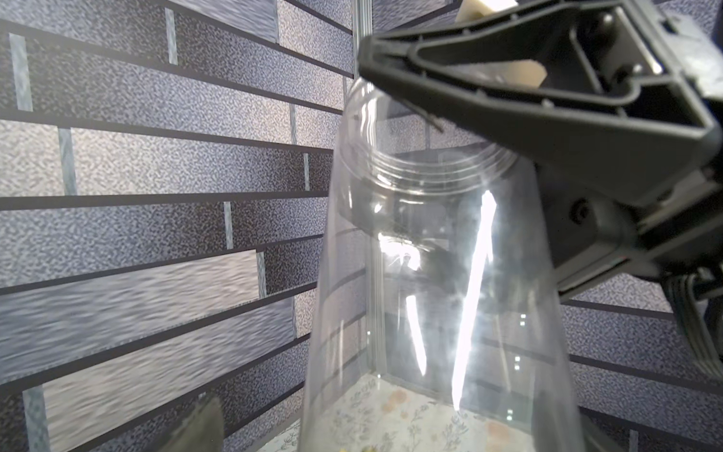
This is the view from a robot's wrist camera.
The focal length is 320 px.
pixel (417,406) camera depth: 7.4 centimetres
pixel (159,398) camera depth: 45.6 centimetres
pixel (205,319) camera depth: 50.3 centimetres
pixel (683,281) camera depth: 11.0 centimetres
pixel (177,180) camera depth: 46.8 centimetres
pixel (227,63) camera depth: 52.2 centimetres
